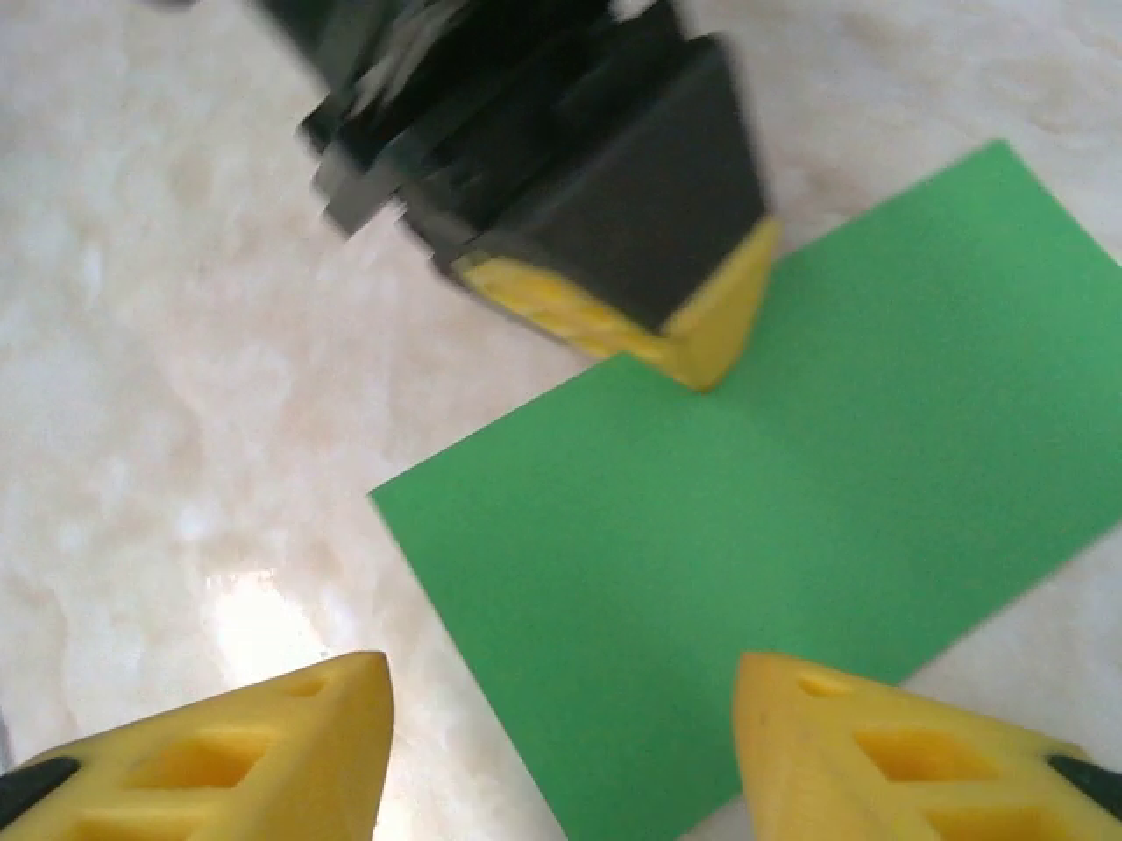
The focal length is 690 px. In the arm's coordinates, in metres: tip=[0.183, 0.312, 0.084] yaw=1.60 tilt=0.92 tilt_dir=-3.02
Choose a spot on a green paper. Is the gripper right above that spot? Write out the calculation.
Green paper: at (905, 451)
Spot straight below the gripper: (597, 721)
Error right in the picture ≈ 0.080 m
Error up in the picture ≈ 0.064 m
Picture right, in the arm's axes = (cos(yaw), sin(yaw)) = (cos(1.60), sin(1.60)) = (-0.029, 1.000)
Picture up, in the arm's axes = (-sin(yaw), cos(yaw)) = (-1.000, -0.029)
Move = error right × picture right + error up × picture up = 0.080 × (-0.029, 1.000) + 0.064 × (-1.000, -0.029) = (-0.066, 0.078) m
Target = tip + move = (0.183, 0.312) + (-0.066, 0.078) = (0.117, 0.390) m
Length of the move = √((-0.066)² + 0.078²) = 0.102 m
Lined up (within 0.02 m)? 0.102 ≥ 0.02, so no
